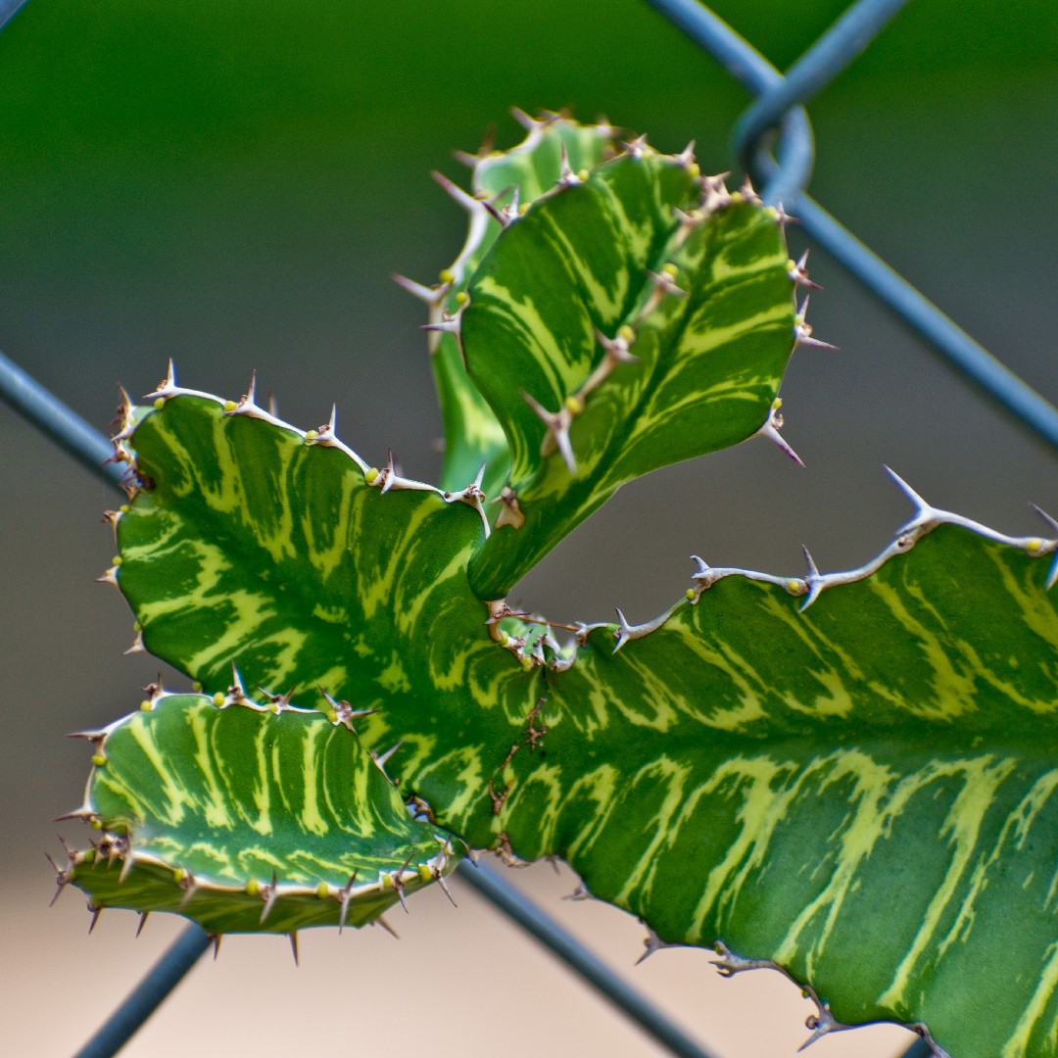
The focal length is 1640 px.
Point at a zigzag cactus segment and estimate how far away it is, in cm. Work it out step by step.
Pixel: (320, 590)
Endpoints: (123, 431), (507, 745)
Apparent size = sqrt((507 - 123)^2 + (745 - 431)^2) = 496 px
Physical size: about 7.0 cm
Depth = focal length * physical size / apparent size = 1640 * 7.0 / 496 = 23.1 cm
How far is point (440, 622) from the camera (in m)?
0.23
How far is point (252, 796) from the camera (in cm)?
21.4
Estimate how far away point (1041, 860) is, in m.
0.21
